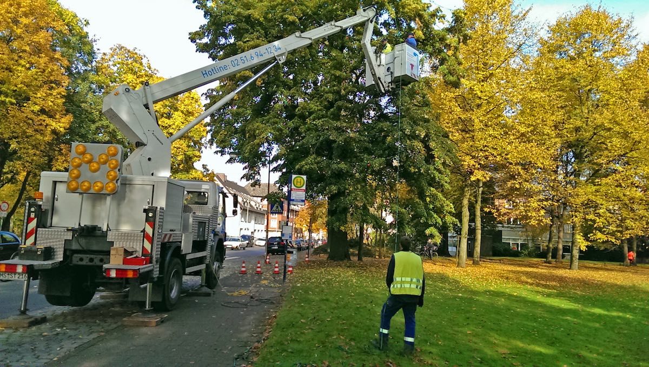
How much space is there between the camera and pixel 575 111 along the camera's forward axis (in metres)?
23.3

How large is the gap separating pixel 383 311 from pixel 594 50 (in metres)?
23.7

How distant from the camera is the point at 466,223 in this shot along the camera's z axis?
22.4 meters

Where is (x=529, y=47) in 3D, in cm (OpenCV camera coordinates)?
(1064, -706, 2214)

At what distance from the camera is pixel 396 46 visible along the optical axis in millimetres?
10148

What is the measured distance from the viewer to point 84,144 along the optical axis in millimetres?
7406

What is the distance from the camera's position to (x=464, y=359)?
587cm

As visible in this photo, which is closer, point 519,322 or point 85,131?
point 519,322

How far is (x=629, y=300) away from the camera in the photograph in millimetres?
13305

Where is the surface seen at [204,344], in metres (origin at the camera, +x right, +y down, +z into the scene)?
(-1.78, 2.39, 6.36)

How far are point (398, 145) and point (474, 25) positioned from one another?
31.0 feet

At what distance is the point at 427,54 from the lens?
19.9 metres

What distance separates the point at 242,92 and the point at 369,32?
7.58 meters

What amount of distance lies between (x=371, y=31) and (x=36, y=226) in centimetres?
1055

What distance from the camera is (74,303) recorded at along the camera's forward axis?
8.57 m

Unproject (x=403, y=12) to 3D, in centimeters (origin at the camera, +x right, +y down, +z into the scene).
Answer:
(350, -762, 1900)

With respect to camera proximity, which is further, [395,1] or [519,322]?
[395,1]

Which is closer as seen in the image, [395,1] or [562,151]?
[395,1]

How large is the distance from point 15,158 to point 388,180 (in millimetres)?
20788

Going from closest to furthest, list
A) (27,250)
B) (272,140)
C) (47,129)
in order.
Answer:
(27,250), (272,140), (47,129)

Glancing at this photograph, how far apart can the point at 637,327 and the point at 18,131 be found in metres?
24.7

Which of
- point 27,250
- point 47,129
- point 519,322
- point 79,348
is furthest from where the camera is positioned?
point 47,129

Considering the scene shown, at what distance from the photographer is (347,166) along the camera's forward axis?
671 inches
